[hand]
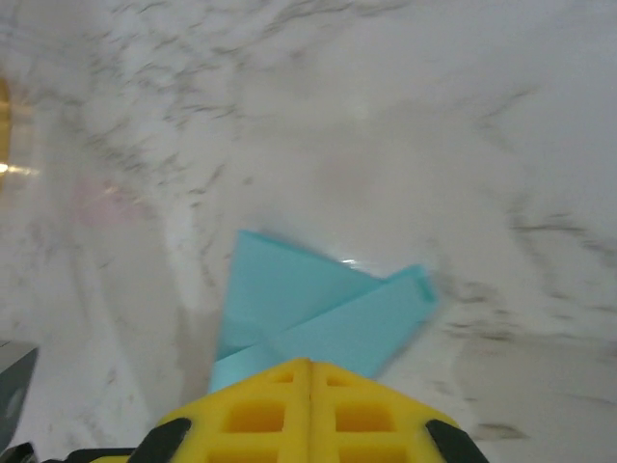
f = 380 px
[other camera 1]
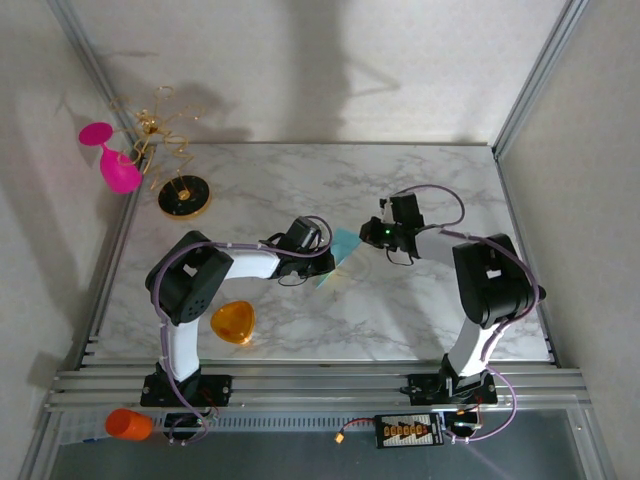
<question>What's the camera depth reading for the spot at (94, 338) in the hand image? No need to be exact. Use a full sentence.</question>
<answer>Along the camera's viewing axis, the spot at (94, 338) in the hand image is 0.26 m out.</answer>
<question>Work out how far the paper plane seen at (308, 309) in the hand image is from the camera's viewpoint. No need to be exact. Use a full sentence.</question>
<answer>The picture puts the paper plane seen at (308, 309) in the hand image at a depth of 0.14 m.</answer>
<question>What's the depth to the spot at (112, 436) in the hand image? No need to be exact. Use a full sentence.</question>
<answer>The range from the camera to the spot at (112, 436) in the hand image is 0.24 m.</answer>
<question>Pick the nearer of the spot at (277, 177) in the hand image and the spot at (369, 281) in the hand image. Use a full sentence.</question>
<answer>Between the spot at (369, 281) in the hand image and the spot at (277, 177) in the hand image, the nearer to the camera turns out to be the spot at (369, 281) in the hand image.</answer>
